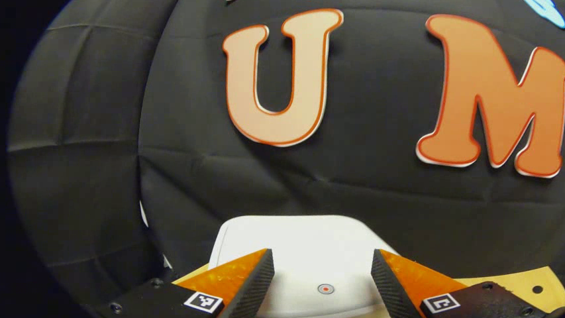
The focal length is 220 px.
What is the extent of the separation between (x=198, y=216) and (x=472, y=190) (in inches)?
30.35

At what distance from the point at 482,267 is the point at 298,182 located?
55.0cm

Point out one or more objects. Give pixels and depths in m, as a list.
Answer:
- garbage bin (310,283): 0.168 m

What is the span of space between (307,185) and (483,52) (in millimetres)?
472

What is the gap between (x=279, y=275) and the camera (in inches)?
7.12

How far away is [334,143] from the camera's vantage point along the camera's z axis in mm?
388

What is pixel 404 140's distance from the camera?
1.039ft

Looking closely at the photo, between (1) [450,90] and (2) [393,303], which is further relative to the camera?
(1) [450,90]

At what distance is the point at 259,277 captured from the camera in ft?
0.388

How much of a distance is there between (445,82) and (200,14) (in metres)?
0.745

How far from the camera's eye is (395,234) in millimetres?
376

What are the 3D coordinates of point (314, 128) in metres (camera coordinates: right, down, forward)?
(0.060, -0.065, 0.393)

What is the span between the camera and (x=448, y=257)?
1.071 feet

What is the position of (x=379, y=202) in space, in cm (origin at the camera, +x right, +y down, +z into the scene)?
(18.5, 9.8, 37.1)

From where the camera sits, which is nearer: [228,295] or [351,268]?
[228,295]

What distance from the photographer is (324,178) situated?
1.388ft

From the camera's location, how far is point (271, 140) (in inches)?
17.87

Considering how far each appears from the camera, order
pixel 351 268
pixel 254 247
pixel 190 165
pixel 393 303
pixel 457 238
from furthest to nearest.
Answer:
1. pixel 190 165
2. pixel 457 238
3. pixel 254 247
4. pixel 351 268
5. pixel 393 303
